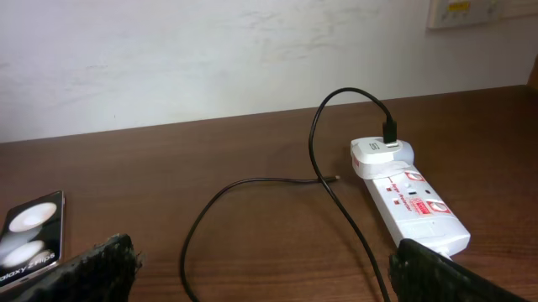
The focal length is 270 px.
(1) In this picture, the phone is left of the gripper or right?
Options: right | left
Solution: left
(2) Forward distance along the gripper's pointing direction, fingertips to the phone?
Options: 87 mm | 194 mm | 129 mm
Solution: 194 mm
